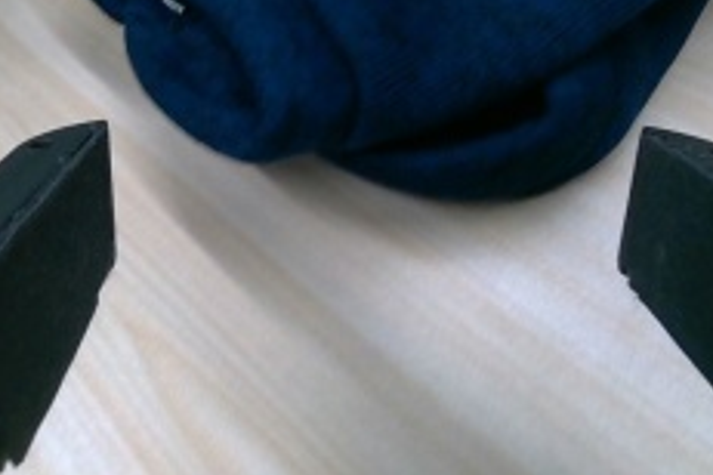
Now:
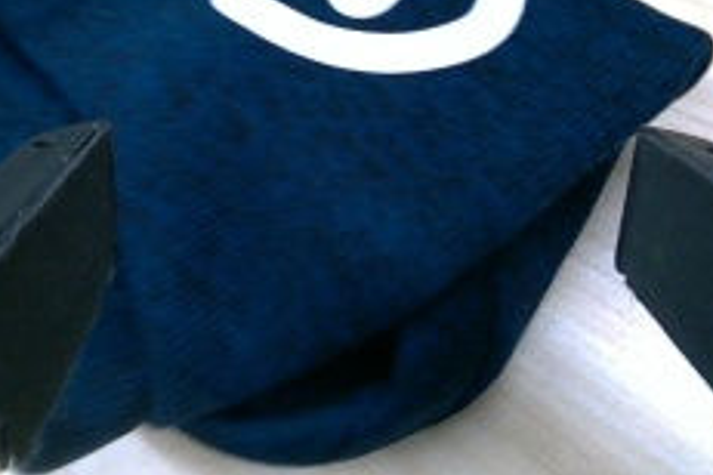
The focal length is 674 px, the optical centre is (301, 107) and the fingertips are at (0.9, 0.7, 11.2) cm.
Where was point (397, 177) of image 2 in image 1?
out of view
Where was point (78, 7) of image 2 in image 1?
out of view
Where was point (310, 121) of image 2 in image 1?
out of view
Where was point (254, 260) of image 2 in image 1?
[434, 22]
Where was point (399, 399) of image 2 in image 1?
[551, 132]
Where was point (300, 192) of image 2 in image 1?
out of view
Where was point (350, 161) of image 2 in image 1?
out of view
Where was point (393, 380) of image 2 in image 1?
[546, 118]
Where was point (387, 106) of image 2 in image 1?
out of view
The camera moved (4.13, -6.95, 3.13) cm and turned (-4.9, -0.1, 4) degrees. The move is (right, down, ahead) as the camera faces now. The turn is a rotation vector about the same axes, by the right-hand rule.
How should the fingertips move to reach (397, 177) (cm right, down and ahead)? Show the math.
In image 1: out of view, so can't triangulate
Estimated depth ≈ 13.7 cm
Right of the camera = (x − centre x) × depth ÷ focal length = (397 − 301) × 13.7 ÷ 674 = 2.0 cm
Down from the camera = (y − centre y) × depth ÷ focal length = (177 − 107) × 13.7 ÷ 674 = 1.4 cm
From the fingertips = (right, down, depth) − fingertips = (2.0, 1.4, 13.7) − (0.9, 0.7, 11.2) = (1.1, 0.7, 2.5) cm
Would the fingertips close on that exact spot? no
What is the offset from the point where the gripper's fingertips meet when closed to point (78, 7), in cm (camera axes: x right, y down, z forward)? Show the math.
In image 1: out of view, so can't triangulate
Estimated depth ≈ 19.4 cm
Right of the camera = (x − centre x) × depth ÷ focal length = (78 − 301) × 19.4 ÷ 674 = -6.4 cm
Down from the camera = (y − centre y) × depth ÷ focal length = (7 − 107) × 19.4 ÷ 674 = -2.9 cm
From the fingertips = (right, down, depth) − fingertips = (-6.4, -2.9, 19.4) − (0.9, 0.7, 11.2) = (-7.3, -3.6, 8.2) cm
Would the fingertips close on that exact spot? no
